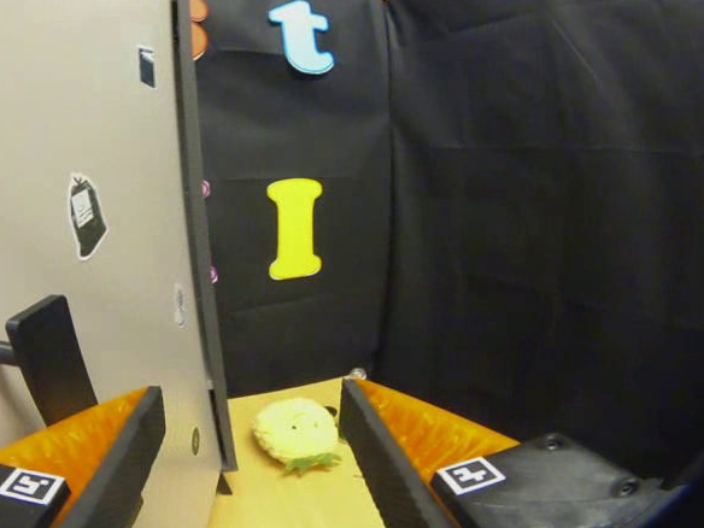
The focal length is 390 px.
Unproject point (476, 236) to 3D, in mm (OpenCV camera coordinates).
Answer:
(334, -73, 1012)

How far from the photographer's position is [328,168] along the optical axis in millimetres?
1074

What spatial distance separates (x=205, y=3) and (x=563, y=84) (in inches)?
37.29

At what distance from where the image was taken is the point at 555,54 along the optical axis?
0.698 m

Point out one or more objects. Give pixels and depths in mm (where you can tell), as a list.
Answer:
- door (7,169)
- black handle (44,357)
- small dark sticker (86,216)
- yellow shoe (297,434): 684 mm

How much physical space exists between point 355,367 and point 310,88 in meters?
1.001

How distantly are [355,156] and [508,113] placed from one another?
1.518 feet

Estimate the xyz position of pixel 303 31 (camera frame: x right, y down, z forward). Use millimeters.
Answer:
(-98, -751, 941)

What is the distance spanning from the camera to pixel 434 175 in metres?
1.079

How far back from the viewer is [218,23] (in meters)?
0.828

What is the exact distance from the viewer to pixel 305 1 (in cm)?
92.5

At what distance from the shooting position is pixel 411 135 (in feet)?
3.633

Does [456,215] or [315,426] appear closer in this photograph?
[315,426]

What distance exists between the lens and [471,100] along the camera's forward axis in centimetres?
92.1

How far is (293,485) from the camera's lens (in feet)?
2.032

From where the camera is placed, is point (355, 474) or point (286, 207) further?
point (286, 207)

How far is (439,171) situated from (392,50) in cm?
47.6
